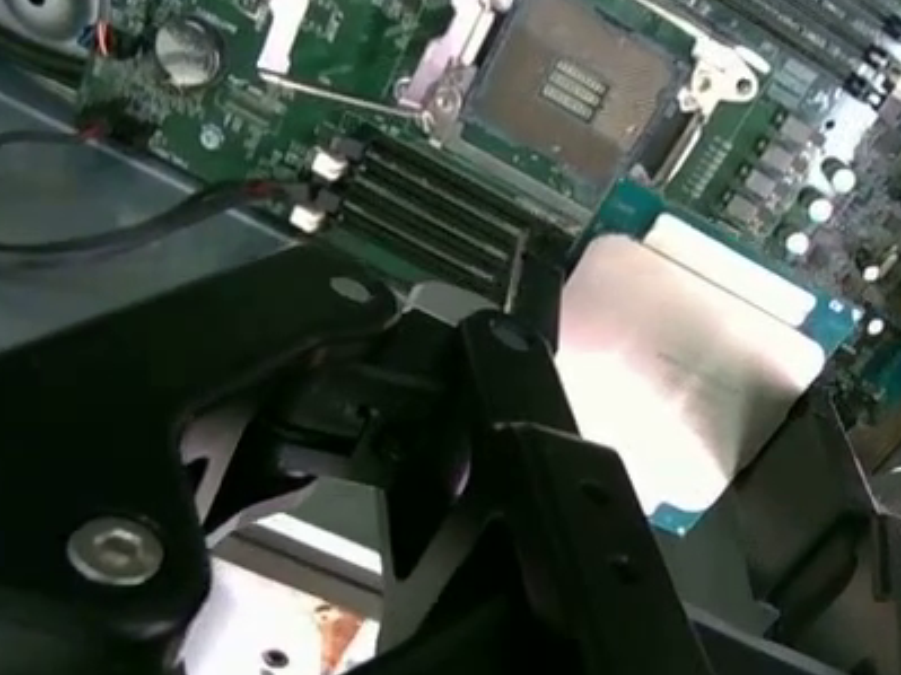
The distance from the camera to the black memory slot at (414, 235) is 12.4 inches.
